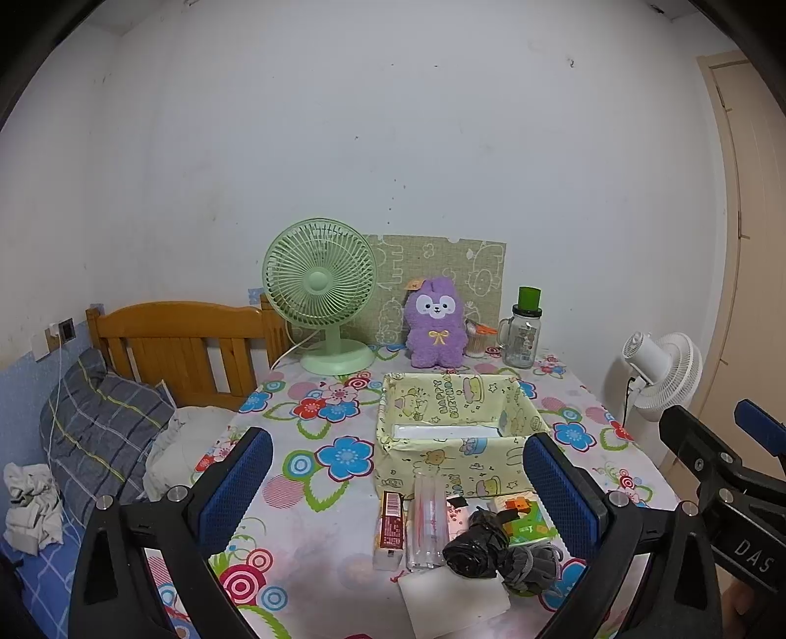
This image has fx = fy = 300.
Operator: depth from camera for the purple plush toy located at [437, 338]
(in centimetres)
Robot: 65.8 centimetres
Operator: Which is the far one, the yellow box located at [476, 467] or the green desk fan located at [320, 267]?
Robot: The green desk fan
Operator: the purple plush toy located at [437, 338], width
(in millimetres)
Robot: 125 millimetres
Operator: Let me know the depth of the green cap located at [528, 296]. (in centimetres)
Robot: 62.6 centimetres
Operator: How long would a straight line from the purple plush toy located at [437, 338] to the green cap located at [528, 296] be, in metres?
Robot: 0.227 metres
